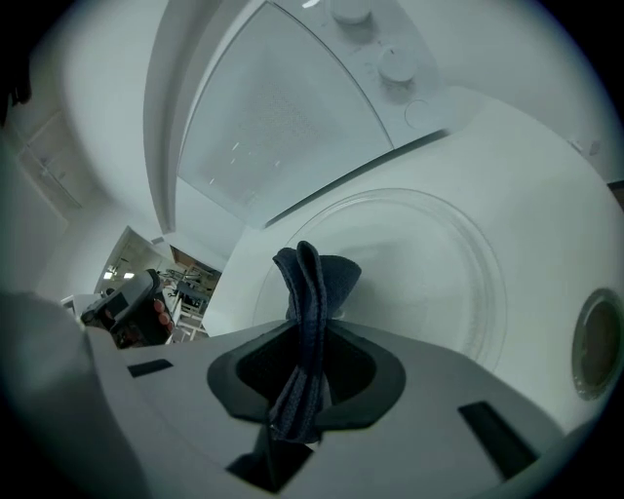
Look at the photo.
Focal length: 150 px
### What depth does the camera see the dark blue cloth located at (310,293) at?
About 0.092m

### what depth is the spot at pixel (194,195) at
About 1.019m

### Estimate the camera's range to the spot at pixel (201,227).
About 1.548m

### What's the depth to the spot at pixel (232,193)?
About 0.286m

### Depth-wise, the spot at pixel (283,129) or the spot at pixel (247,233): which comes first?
The spot at pixel (283,129)

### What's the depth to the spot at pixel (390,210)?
About 0.151m

